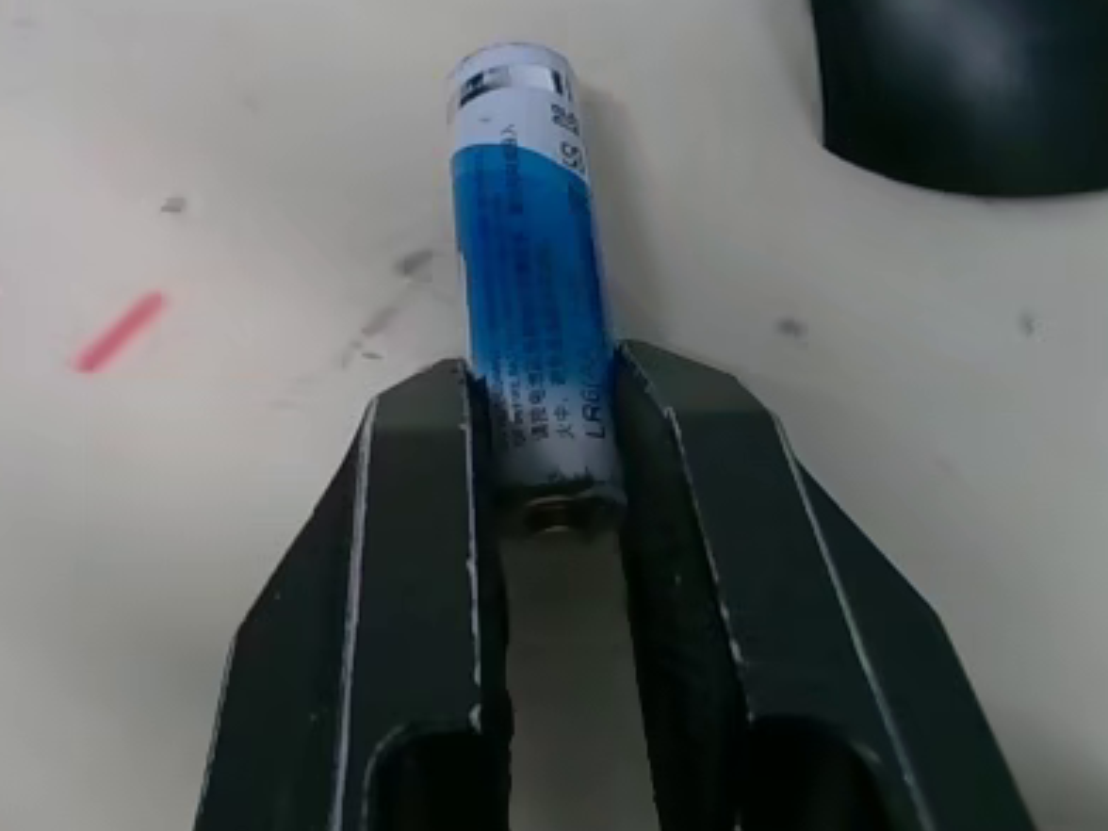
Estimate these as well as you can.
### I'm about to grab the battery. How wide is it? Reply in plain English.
Looks like 0.013m.

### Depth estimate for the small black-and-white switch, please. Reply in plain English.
No small black-and-white switch in view, so I can't say.

